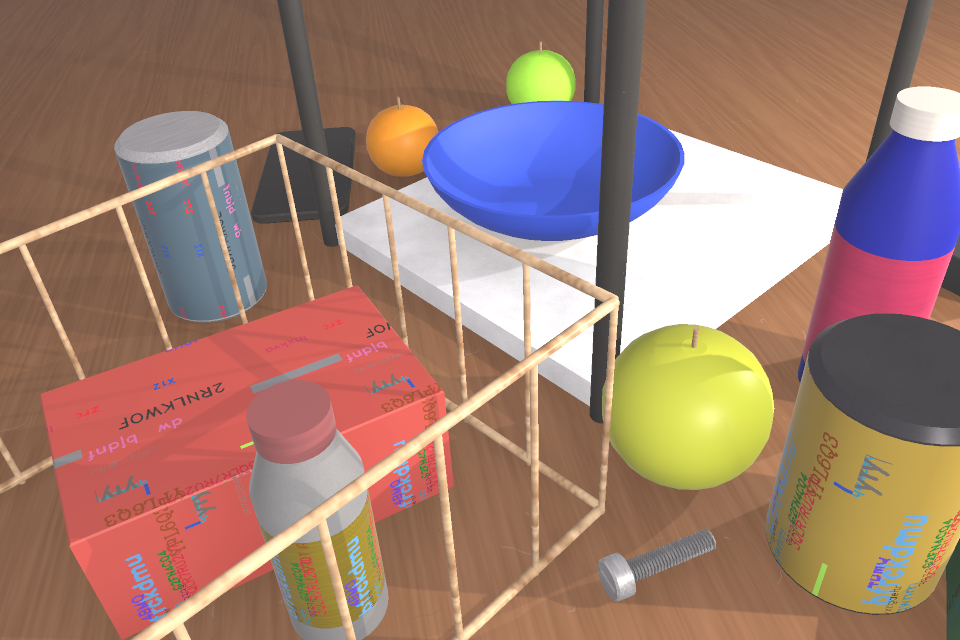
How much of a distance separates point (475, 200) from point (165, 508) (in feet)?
1.109

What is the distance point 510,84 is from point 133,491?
52.6 centimetres

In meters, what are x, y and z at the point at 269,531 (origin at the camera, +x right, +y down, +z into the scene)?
(-0.079, 0.079, 0.307)

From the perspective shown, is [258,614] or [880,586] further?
[258,614]

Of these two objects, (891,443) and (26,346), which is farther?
(26,346)

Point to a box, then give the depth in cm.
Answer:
(194, 451), 35.2 cm

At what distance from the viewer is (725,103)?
2.546 feet

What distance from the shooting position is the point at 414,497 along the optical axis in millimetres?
404

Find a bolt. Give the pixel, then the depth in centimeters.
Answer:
(650, 563), 35.9 centimeters

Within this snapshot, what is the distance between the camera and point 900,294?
0.393 m

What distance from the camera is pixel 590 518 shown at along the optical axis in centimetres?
38.9

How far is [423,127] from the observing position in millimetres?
655

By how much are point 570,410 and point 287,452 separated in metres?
0.207

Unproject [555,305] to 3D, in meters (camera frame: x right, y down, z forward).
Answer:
(0.047, -0.009, 0.504)

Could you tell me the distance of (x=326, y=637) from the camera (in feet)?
1.124

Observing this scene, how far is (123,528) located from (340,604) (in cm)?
11.1

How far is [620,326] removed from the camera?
409 mm

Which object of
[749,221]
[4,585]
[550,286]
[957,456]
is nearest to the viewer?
[957,456]

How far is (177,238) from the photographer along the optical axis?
19.41 inches
